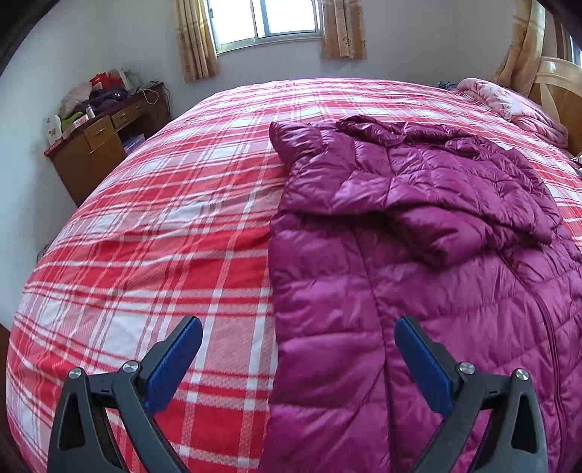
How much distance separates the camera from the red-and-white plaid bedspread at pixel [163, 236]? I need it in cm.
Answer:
Approx. 24.1 cm
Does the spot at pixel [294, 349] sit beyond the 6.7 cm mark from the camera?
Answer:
Yes
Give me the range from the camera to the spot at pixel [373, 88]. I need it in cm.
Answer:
Approx. 79.1 cm
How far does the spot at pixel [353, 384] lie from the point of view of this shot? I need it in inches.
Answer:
Approx. 4.2 in
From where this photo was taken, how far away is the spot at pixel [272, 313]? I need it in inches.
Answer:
Approx. 6.4 in
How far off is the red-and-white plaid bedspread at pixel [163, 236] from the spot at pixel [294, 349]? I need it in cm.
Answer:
Approx. 20.1 cm
